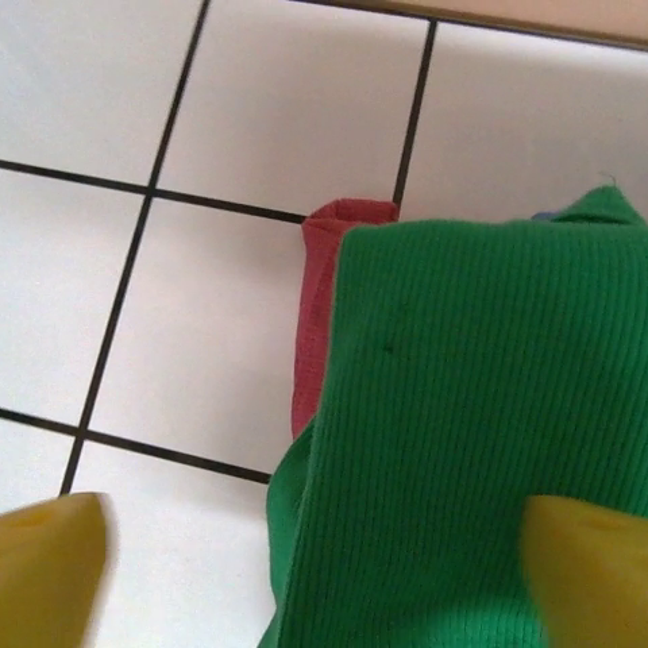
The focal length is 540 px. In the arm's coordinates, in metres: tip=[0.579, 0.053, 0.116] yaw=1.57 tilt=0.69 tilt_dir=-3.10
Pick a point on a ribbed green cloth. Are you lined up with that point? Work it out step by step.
Ribbed green cloth: at (513, 361)
Where the gripper would land if it went straight down: (315, 521)
Error right in the picture ≈ 0.033 m
Error up in the picture ≈ 0.027 m
Picture right, in the arm's axes = (cos(yaw), sin(yaw)) = (cos(1.57), sin(1.57)) = (0.001, 1.000)
Picture up, in the arm's axes = (-sin(yaw), cos(yaw)) = (-1.000, 0.001)
Move = error right × picture right + error up × picture up = 0.033 × (0.001, 1.000) + 0.027 × (-1.000, 0.001) = (-0.027, 0.033) m
New position = tip + move = (0.579, 0.053) + (-0.027, 0.033) = (0.552, 0.086) m
Distance to move = √((-0.027)² + 0.033²) = 0.043 m
Lined up (within 0.02 m)? 0.043 ≥ 0.02, so no
